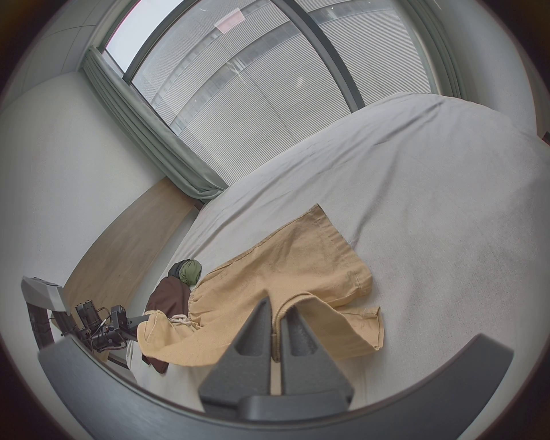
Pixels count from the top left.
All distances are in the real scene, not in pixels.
Going straight from pixel <277, 245> to pixel <389, 124> covers 64.0 cm.
Pixel <336, 178> appears at a camera distance of 40.9 cm.
In this image, the depth of pixel <208, 312> is roughly 31.1 cm.
Measured in 3D, the distance from pixel <255, 101> to pixel <208, 312> is 130.4 cm.
